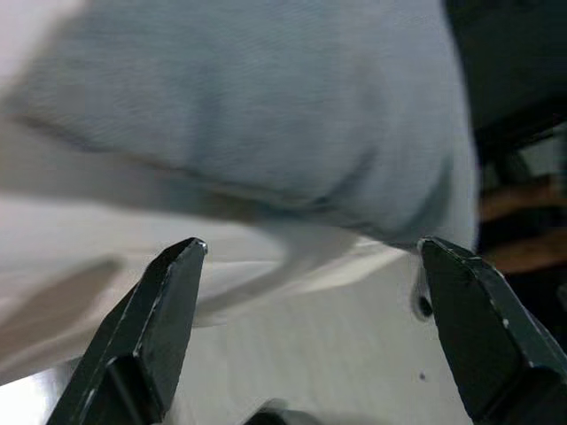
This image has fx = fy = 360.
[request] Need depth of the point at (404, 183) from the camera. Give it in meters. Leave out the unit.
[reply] 0.141
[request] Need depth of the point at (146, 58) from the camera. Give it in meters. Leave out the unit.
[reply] 0.075
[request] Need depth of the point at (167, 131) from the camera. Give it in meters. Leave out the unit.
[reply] 0.081
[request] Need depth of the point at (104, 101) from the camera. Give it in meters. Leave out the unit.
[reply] 0.073
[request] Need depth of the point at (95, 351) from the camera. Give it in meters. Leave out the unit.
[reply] 0.066
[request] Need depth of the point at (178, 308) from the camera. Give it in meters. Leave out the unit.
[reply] 0.086
